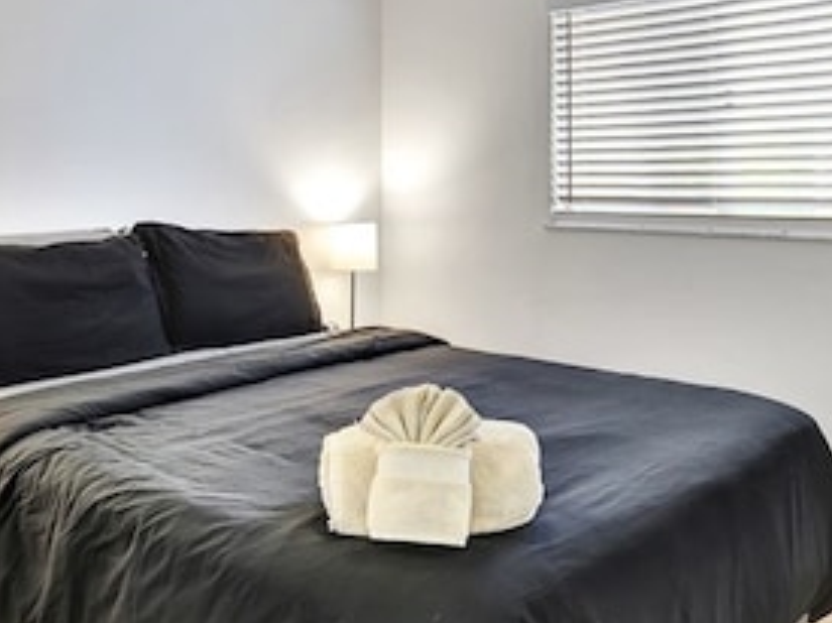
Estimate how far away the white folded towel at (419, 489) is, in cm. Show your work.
Edges: (367, 495), (472, 495)
Real size ≈ 16.7 cm
Size in the image = 472 − 367 = 105 px
Focal length ≈ 890 px
Depth = focal length × real size ÷ size in the image = 890 × 16.7 ÷ 105 = 141.6 cm
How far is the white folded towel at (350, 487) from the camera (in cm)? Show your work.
Edges: (352, 424), (340, 535)
Real size ≈ 18.5 cm
Size in the image = √((352 − 340)² + (535 − 424)²) = 112 px
Depth = focal length × real size ÷ size in the image = 890 × 18.5 ÷ 112 = 147.0 cm
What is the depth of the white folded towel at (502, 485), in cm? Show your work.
Edges: (507, 420), (506, 532)
Real size ≈ 18.7 cm
Size in the image = √((507 − 506)² + (532 − 420)²) = 112 px
Depth = focal length × real size ÷ size in the image = 890 × 18.7 ÷ 112 = 148.6 cm
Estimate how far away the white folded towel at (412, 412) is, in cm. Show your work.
Edges: (366, 410), (480, 422)
Real size ≈ 19.9 cm
Size in the image = √((480 − 366)² + (422 − 410)²) = 115 px
Depth = focal length × real size ÷ size in the image = 890 × 19.9 ÷ 115 = 154.0 cm
